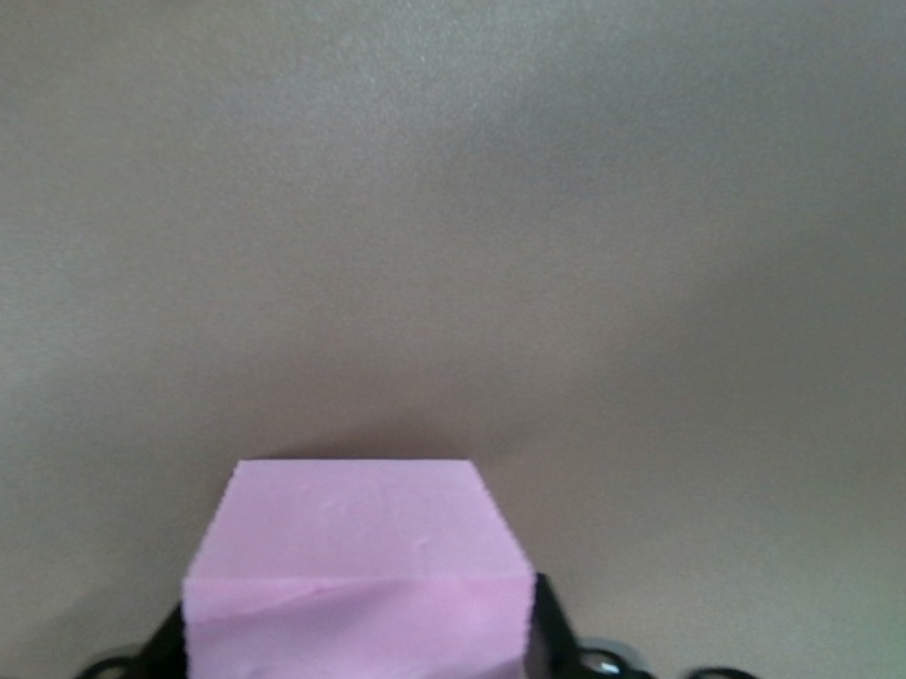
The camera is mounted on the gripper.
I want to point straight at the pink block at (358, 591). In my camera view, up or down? Up
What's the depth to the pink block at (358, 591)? ~10.5 centimetres
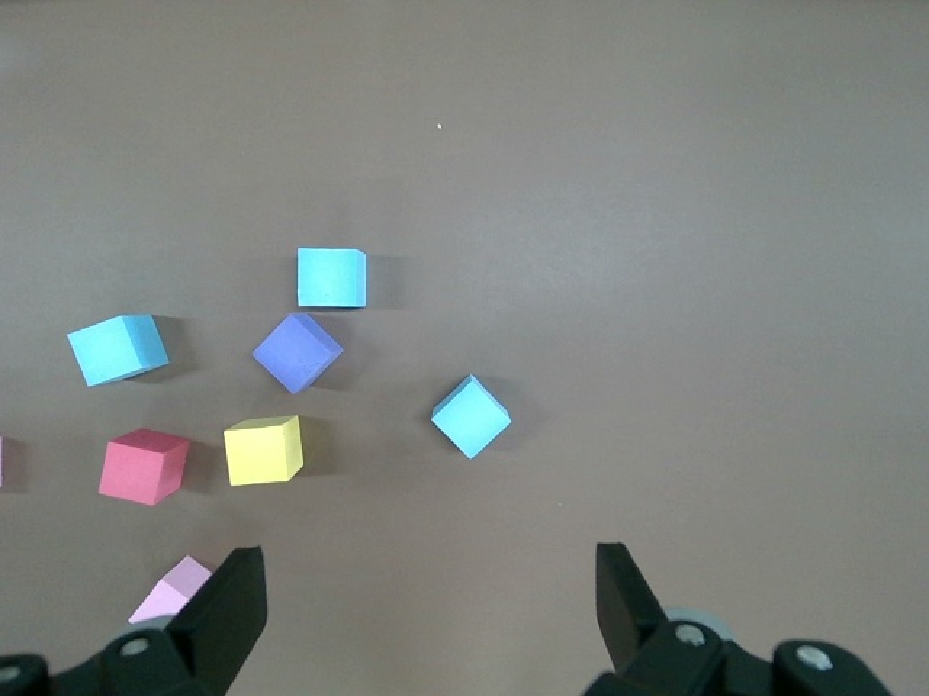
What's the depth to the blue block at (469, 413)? ~58.8 centimetres
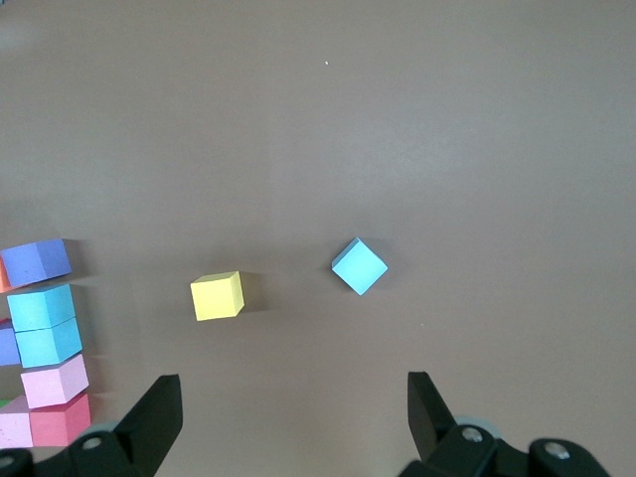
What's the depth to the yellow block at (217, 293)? ~58.7 centimetres
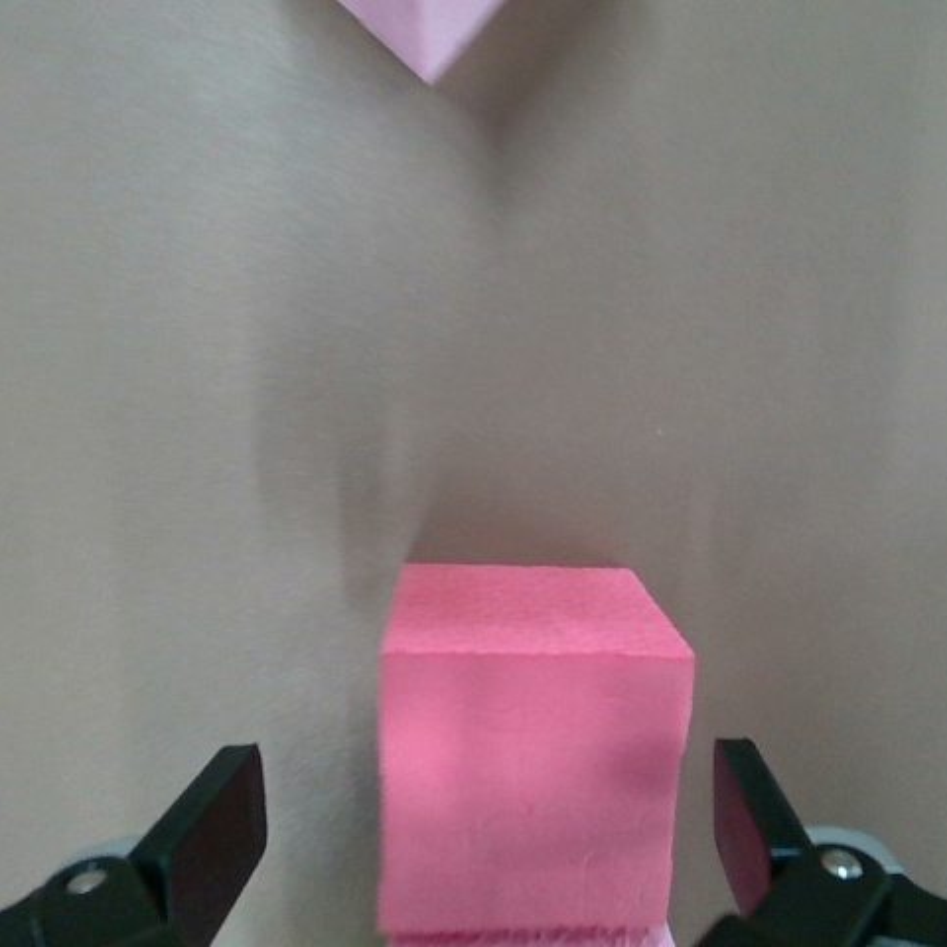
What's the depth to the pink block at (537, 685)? ~14.0 centimetres
